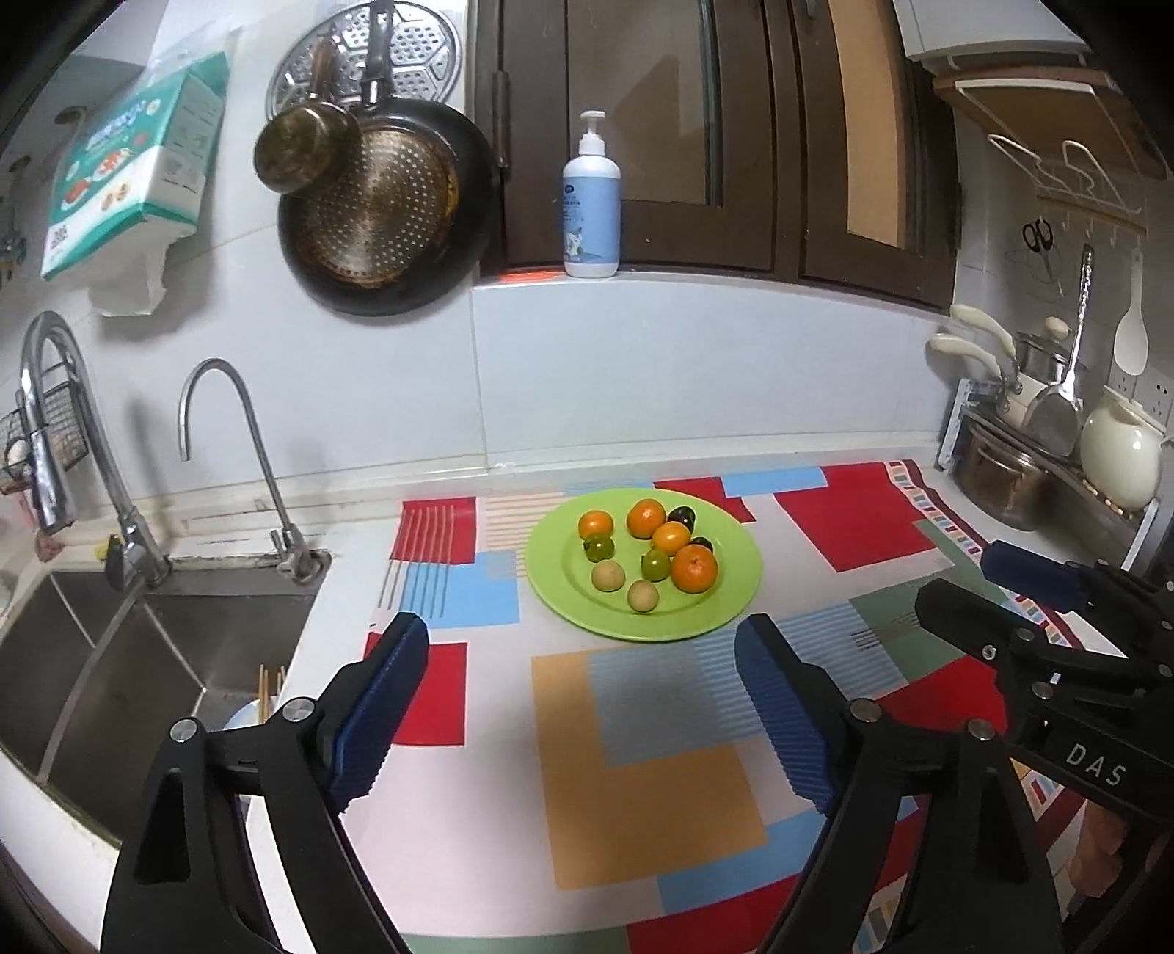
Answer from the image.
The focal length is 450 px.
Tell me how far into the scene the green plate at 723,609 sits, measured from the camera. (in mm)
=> 347 mm
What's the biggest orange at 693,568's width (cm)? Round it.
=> 4 cm
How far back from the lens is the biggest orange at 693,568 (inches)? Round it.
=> 14 in
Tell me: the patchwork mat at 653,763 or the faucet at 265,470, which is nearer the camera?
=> the patchwork mat
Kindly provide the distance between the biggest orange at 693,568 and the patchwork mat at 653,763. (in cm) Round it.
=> 17 cm
